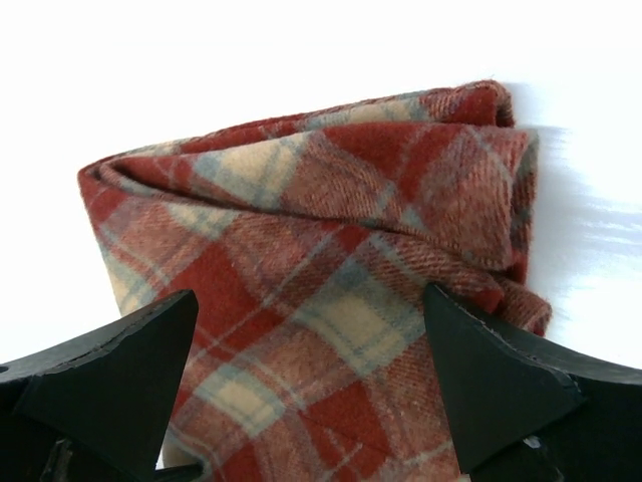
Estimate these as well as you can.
**Question:** I need to know: is the spot at (368, 378) over 6.4 centimeters from the camera?
(A) Yes
(B) No
**Answer:** A

**Question:** Checking: how far is the spot at (76, 445) from my camera right now?
(A) 5.1 centimeters
(B) 7.6 centimeters
(C) 3.5 centimeters
**Answer:** B

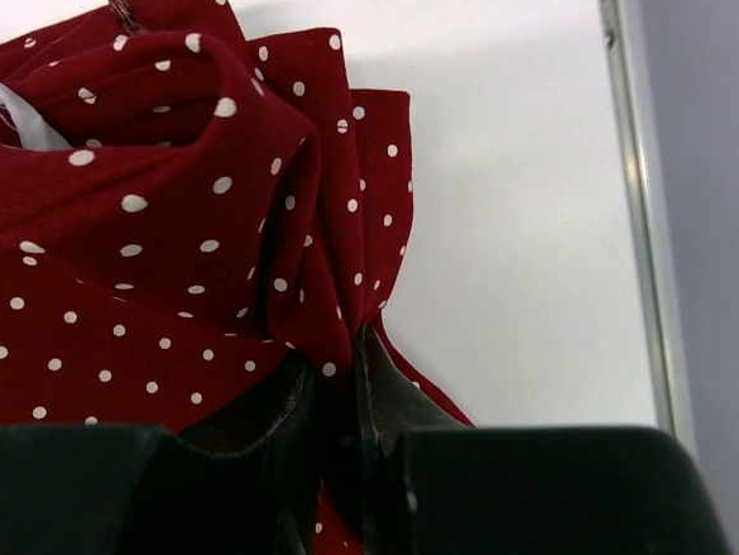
**Question:** I need to know: is the spot at (608, 129) over 7.9 centimeters from the camera?
(A) Yes
(B) No
**Answer:** A

**Question:** Checking: how far is the spot at (579, 202) from my camera right now?
(A) 7.8 centimeters
(B) 19.3 centimeters
(C) 12.2 centimeters
(D) 4.9 centimeters
**Answer:** B

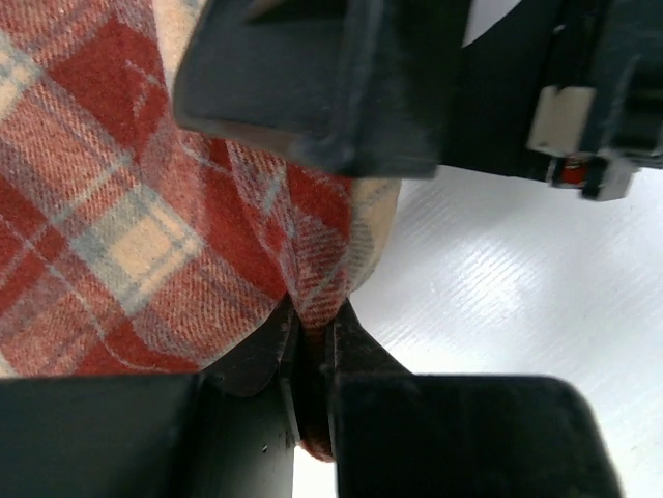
**Question:** I need to know: is the spot at (208, 238) over 30 centimeters from the camera?
(A) Yes
(B) No
**Answer:** B

**Question:** Checking: how far is the spot at (589, 261) from my camera right now?
(A) 17.5 centimeters
(B) 29.4 centimeters
**Answer:** A

